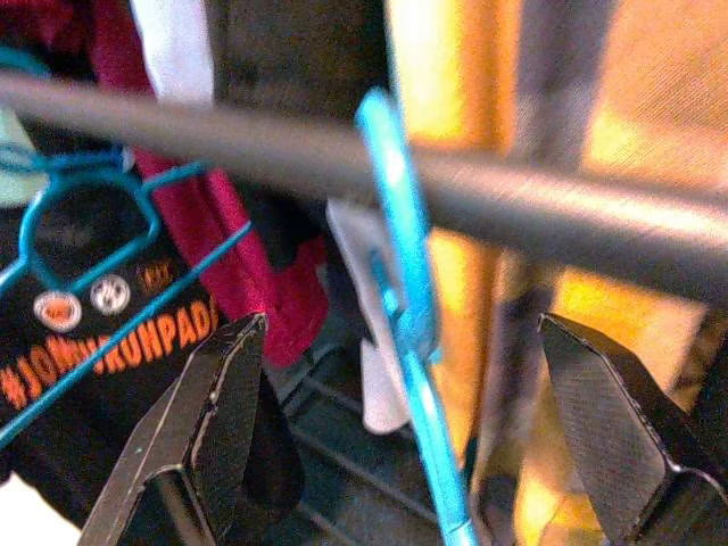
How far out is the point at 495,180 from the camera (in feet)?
0.299

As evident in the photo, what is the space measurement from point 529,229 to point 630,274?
20 mm

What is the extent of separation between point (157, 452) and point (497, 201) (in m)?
0.074

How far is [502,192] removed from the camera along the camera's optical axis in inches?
3.56

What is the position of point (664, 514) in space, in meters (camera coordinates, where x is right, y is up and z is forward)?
(0.046, -0.038, 0.070)

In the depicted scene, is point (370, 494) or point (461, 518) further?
point (370, 494)

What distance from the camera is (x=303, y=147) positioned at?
0.111 meters

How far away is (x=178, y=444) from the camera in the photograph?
69 mm

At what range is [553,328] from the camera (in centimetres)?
10.4

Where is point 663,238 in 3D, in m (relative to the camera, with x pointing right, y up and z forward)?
(0.052, 0.005, 0.080)

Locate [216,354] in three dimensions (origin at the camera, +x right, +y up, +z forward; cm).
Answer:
(-2.8, -1.7, 8.7)

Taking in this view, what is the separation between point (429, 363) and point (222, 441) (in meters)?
0.054

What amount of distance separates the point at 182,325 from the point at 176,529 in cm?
41.1

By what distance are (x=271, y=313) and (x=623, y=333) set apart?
0.361 m

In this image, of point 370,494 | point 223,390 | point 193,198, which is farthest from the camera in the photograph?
point 370,494

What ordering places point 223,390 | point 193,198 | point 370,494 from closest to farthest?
point 223,390 < point 193,198 < point 370,494

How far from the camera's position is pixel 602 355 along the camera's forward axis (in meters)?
0.087

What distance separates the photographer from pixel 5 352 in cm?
39.7

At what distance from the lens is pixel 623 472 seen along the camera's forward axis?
0.253ft

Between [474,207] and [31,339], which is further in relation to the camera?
[31,339]

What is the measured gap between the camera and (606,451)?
0.083m

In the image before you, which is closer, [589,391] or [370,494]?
[589,391]

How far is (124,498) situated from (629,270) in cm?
9.2
